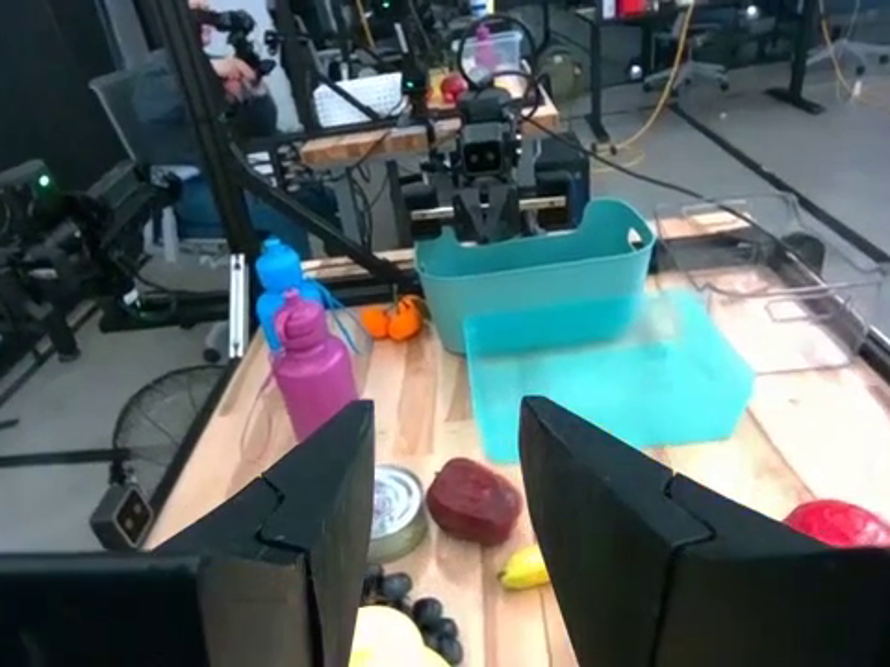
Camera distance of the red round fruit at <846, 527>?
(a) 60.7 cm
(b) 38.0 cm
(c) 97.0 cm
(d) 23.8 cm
(b)
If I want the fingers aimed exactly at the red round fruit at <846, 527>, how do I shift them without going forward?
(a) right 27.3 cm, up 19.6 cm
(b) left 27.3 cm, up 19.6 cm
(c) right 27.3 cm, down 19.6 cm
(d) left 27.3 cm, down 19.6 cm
(c)
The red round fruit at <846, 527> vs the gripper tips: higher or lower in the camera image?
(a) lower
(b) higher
(a)
